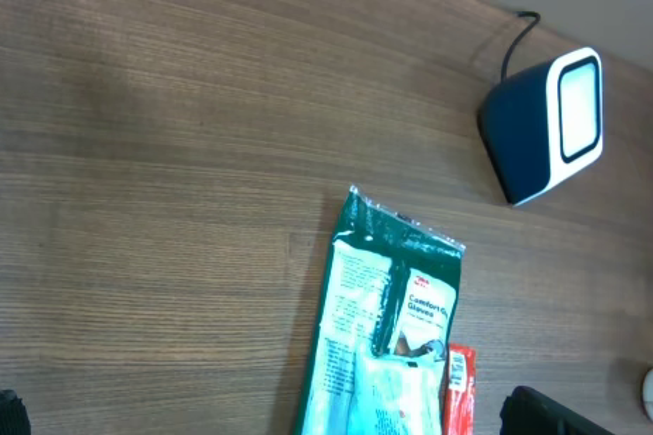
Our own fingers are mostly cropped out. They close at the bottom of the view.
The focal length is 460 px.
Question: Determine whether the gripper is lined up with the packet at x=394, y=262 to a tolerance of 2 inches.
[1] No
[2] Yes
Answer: 1

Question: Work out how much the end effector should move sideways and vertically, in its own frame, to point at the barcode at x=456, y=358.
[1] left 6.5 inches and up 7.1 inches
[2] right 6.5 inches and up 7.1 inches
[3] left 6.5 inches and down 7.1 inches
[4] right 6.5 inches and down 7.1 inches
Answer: 4

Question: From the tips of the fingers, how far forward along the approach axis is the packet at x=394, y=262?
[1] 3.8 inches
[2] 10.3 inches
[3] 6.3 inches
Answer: 2

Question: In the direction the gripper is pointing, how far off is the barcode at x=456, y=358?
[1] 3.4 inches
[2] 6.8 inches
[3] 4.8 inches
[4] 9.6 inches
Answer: 4

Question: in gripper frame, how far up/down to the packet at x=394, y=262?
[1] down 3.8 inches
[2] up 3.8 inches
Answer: 1

